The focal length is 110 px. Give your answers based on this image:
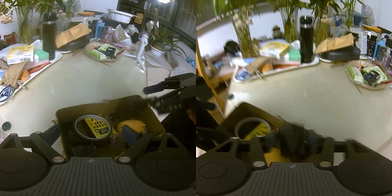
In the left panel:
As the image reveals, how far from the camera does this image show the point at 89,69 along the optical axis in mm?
502

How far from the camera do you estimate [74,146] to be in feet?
0.632

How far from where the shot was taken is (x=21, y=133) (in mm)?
235

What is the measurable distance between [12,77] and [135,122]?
388 millimetres

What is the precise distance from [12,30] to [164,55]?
2.188 meters

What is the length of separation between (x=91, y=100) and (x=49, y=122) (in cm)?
15.6

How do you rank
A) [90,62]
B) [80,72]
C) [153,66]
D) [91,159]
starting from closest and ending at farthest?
[91,159] < [80,72] < [90,62] < [153,66]

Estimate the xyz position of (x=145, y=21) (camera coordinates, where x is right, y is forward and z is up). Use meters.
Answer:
(0.644, 1.134, 1.009)

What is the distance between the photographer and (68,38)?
0.514m

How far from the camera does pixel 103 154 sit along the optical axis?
230 mm

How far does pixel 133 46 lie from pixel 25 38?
738 mm

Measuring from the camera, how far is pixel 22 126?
0.825 feet

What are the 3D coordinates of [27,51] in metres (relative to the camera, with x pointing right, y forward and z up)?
(-0.274, 0.354, 0.186)

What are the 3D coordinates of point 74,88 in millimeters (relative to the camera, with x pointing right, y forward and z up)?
(-84, 395, 35)

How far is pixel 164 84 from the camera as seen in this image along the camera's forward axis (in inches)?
9.19

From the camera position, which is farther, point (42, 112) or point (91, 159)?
point (42, 112)

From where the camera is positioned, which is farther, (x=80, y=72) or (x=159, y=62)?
(x=159, y=62)

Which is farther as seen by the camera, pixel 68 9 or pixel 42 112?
pixel 68 9

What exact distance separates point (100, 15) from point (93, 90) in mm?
990

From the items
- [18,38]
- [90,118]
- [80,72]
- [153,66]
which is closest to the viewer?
[90,118]

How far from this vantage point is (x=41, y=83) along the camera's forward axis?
1.259ft

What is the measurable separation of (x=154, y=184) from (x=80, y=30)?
0.663 m

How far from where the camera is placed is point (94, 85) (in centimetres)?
42.8
